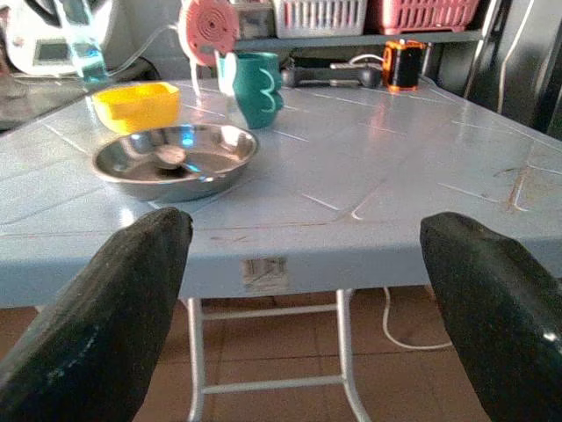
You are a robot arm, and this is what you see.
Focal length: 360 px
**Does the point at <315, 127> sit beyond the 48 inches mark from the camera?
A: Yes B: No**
B: No

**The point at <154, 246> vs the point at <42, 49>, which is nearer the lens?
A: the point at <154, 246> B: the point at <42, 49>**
A: the point at <154, 246>

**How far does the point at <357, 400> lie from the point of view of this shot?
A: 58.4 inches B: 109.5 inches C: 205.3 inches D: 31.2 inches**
D: 31.2 inches

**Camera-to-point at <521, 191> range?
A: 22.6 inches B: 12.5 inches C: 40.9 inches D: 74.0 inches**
B: 12.5 inches

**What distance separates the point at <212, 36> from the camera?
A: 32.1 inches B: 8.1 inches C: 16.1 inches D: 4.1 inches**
A: 32.1 inches

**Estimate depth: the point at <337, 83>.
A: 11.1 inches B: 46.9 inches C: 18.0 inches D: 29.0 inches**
D: 29.0 inches

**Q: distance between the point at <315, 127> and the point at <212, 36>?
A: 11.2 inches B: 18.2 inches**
B: 18.2 inches

